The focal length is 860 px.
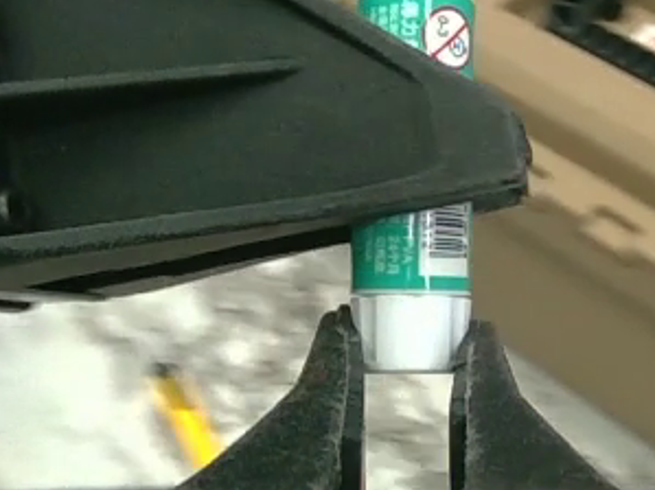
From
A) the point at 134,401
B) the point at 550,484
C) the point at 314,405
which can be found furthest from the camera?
the point at 134,401

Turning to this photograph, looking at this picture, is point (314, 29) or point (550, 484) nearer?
point (550, 484)

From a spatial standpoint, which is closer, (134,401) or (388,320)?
(388,320)

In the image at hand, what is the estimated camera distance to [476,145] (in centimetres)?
12.6

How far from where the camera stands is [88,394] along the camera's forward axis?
1.771 feet

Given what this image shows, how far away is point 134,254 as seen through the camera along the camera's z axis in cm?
13.2

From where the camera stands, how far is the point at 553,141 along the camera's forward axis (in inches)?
15.20

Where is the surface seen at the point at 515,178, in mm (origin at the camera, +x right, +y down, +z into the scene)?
(28, -10, 125)

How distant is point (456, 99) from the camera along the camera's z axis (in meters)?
0.126

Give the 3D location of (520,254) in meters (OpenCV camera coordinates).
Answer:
(0.104, 0.005, 0.454)

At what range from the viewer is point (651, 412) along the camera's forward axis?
1.535 ft

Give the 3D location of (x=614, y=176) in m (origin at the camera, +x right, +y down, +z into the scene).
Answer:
(0.129, -0.031, 0.372)

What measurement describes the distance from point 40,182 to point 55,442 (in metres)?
0.417

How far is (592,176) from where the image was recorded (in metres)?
0.379

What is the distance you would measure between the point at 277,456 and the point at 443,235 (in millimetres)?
54

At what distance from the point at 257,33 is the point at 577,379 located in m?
0.421

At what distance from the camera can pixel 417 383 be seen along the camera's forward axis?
0.532 m

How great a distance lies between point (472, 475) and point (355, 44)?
7.1cm

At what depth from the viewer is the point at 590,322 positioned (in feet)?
1.485

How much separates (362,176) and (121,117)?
0.038 m

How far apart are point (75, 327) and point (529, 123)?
1.074 feet

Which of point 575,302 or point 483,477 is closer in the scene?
point 483,477

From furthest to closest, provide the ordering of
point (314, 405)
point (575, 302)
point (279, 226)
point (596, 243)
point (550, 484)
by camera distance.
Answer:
1. point (575, 302)
2. point (596, 243)
3. point (279, 226)
4. point (314, 405)
5. point (550, 484)
